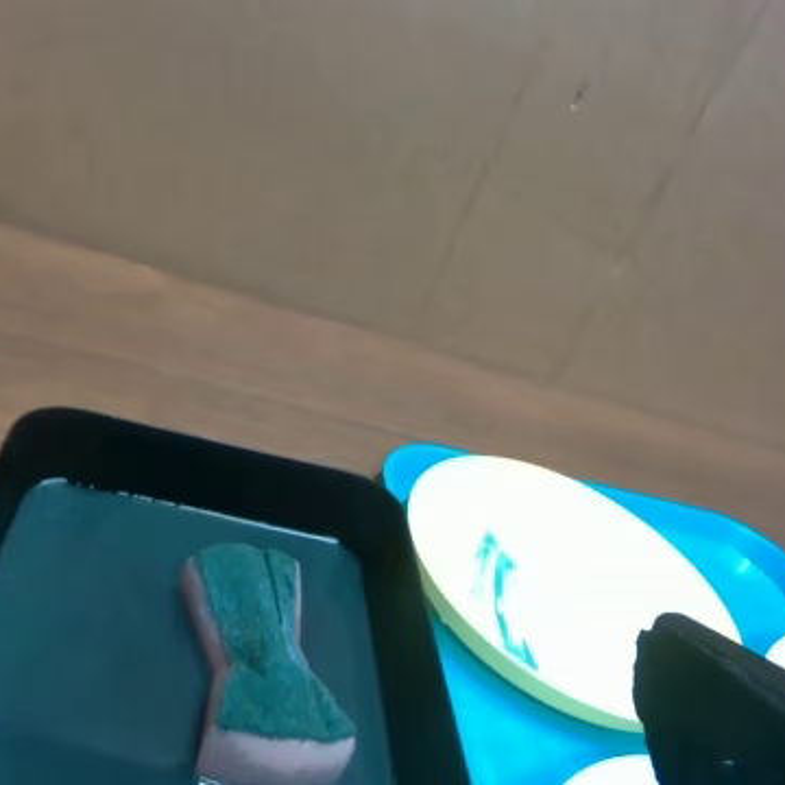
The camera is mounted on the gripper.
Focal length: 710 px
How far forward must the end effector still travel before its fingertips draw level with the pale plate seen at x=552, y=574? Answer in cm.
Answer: 24.4 cm more.
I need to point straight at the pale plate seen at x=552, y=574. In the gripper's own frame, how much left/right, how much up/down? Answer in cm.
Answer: Shift 14.5 cm to the right and 19.5 cm down.
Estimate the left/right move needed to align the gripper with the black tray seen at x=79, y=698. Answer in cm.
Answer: From here, 7.8 cm to the left.
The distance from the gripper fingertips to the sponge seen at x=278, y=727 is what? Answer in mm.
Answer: That's about 169 mm.
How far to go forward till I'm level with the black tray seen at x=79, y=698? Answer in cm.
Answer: Around 10.9 cm forward.
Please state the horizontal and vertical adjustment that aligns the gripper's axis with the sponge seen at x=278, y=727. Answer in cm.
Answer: Aligning the claw with the sponge seen at x=278, y=727 in the gripper frame takes 0.6 cm to the left and 13.8 cm down.
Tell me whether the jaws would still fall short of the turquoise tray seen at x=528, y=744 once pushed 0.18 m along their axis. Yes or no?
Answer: no
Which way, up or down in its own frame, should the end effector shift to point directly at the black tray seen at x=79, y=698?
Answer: Go down.
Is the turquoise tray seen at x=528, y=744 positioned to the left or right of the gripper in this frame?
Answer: right
